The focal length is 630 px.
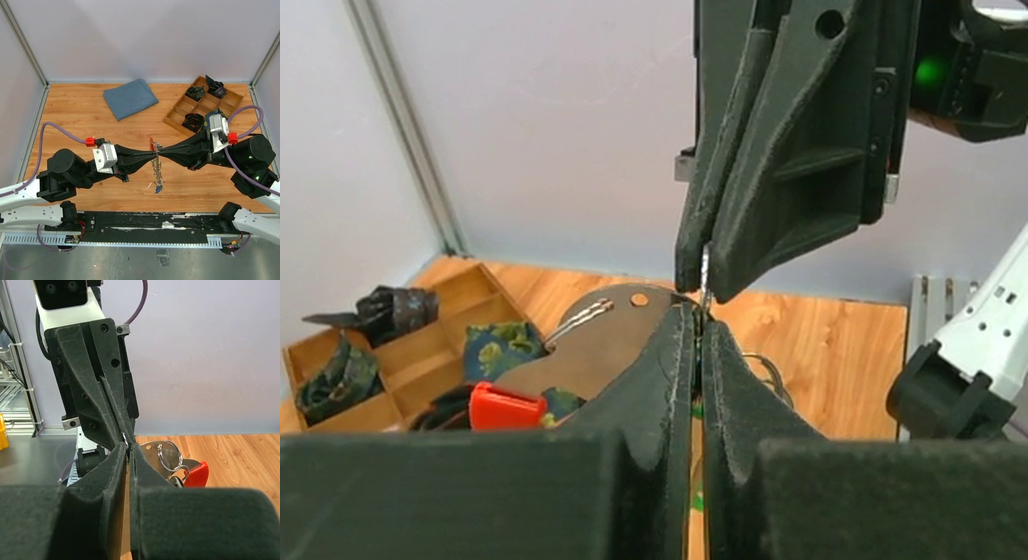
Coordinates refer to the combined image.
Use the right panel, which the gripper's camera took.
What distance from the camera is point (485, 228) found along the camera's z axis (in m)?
1.032

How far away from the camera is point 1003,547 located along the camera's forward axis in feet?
0.101

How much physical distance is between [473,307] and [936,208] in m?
0.592

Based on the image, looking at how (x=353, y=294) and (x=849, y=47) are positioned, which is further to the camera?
(x=353, y=294)

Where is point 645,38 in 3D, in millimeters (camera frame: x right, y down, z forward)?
(-9, -289, 743)

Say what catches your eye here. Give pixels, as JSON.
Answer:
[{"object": "keyring", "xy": [505, 407]}]

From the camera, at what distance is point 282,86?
0.775m

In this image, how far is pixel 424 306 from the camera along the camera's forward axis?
31.19 inches

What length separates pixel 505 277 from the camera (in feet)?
3.099

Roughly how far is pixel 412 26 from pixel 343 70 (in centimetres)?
10.6

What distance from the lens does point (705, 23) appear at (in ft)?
0.583

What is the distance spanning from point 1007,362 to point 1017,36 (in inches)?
10.15

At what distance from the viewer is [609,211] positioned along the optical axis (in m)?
0.916

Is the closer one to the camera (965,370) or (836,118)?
(836,118)

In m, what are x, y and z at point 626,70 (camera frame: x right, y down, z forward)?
(-0.034, -0.261, 0.777)

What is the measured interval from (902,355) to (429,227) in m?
0.742

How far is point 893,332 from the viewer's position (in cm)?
73.1

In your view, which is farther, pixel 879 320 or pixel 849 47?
pixel 879 320
